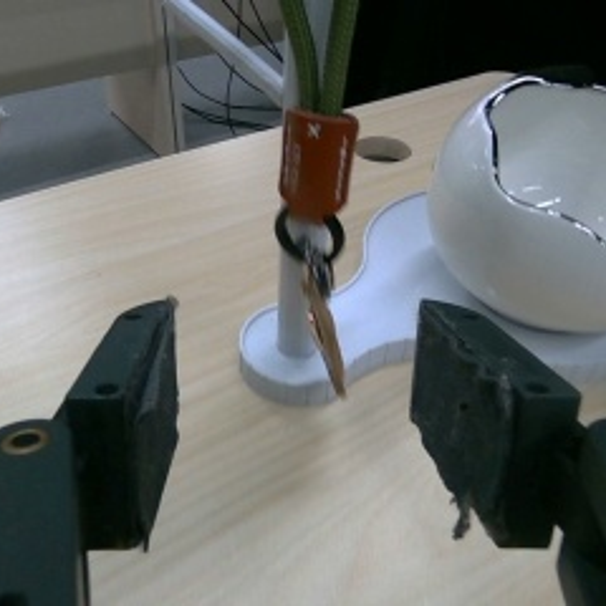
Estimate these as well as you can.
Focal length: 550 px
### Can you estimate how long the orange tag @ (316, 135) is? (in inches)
About 1.4 in, I think.

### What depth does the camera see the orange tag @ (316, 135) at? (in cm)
Roughly 17.6 cm.

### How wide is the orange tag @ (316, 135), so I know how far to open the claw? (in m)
About 0.022 m.

